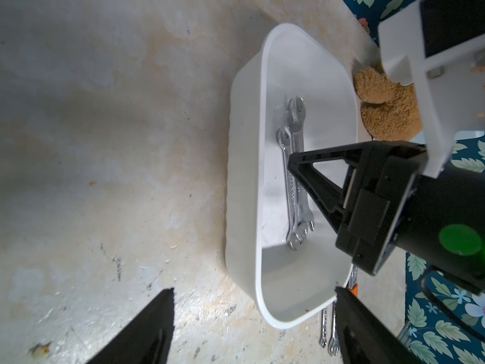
Left or right of the gripper: the wrench at pixel (321, 340)? Tell me briefly.
Answer: Confirmed: right.
Distance from the jaw tips to the wrench at pixel (321, 340) along the approach axis? Tell me briefly.
Answer: 113 mm or so.
